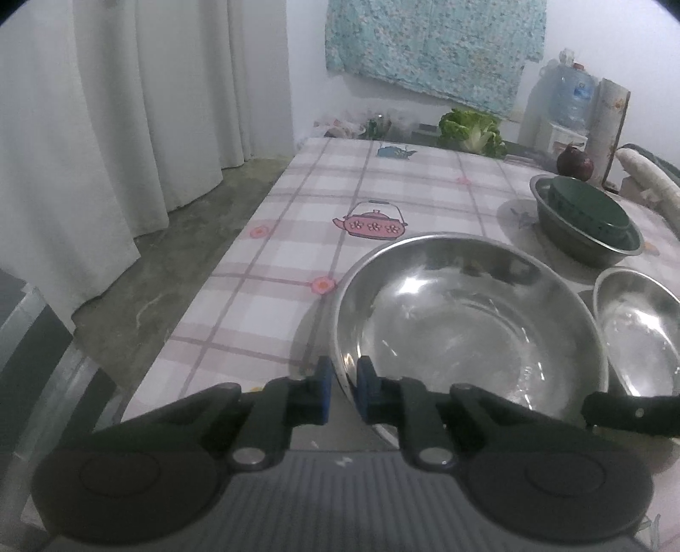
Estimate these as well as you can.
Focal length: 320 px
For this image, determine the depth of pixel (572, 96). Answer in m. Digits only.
1.23
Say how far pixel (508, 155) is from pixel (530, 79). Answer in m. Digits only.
1.50
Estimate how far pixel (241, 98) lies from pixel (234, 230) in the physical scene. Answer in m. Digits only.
0.82
